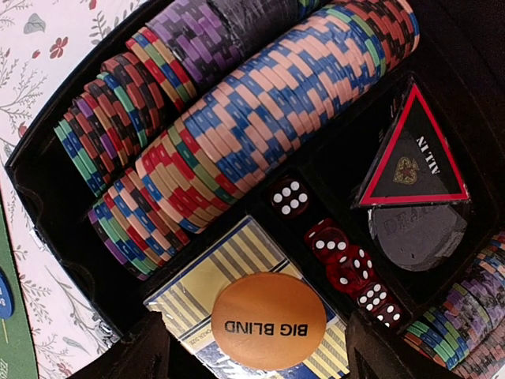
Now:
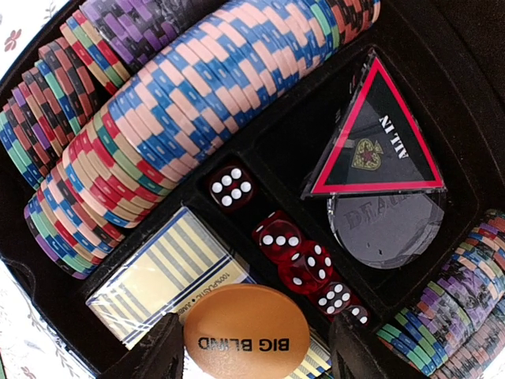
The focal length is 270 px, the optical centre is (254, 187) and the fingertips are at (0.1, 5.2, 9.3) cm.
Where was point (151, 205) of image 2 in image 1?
[221, 213]
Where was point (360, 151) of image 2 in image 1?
[400, 168]
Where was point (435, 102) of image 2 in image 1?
[463, 123]
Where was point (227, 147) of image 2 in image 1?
[289, 162]
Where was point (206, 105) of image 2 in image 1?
[279, 127]
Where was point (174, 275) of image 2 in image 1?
[235, 277]
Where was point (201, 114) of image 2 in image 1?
[274, 135]
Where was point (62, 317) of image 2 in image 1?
[118, 316]
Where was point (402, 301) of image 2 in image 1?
[430, 300]
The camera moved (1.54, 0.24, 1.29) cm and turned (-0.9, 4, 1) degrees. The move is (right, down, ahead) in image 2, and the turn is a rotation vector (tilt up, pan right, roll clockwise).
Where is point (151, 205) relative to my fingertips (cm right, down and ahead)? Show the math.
Same point in image 1: (221, 213)
Lens distortion: too large to triangulate
Depth ≈ 8.7 cm
Right of the camera ≈ -3.5 cm
Down from the camera ≈ 0.6 cm
Offset = (right, down, depth) - fingertips = (-3.5, 0.6, 8.7) - (0.1, 5.2, 9.3) = (-3.6, -4.6, -0.6) cm
Is that point where the fingertips would close? no
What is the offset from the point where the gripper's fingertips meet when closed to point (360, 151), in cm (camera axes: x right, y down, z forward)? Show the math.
Same point in image 1: (400, 168)
Lens distortion: too large to triangulate
Depth ≈ 9.3 cm
Right of the camera ≈ 3.9 cm
Down from the camera ≈ -1.3 cm
Offset = (right, down, depth) - fingertips = (3.9, -1.3, 9.3) - (0.1, 5.2, 9.3) = (3.8, -6.5, 0.0) cm
Is that point where the fingertips would close? no
